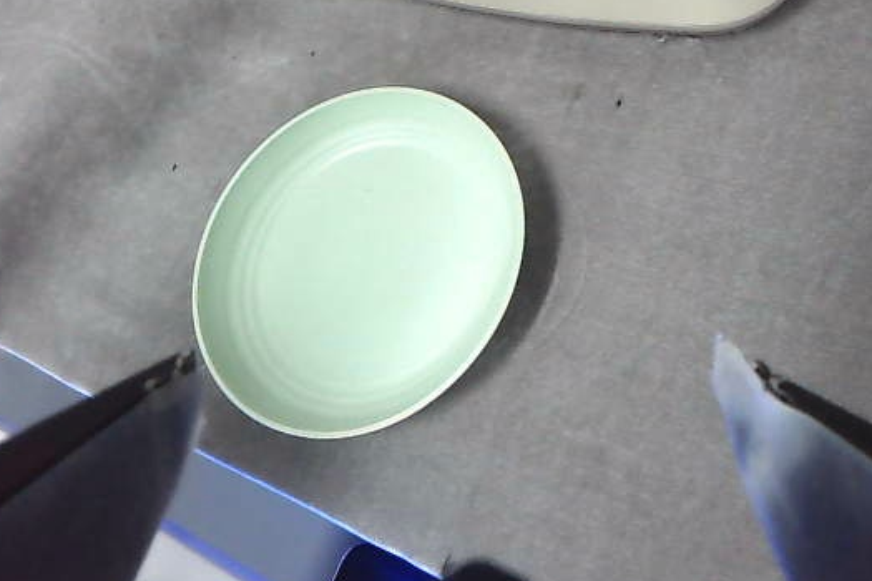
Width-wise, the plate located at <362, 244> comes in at 19.5 cm.
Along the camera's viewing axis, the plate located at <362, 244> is 42.1 cm out.
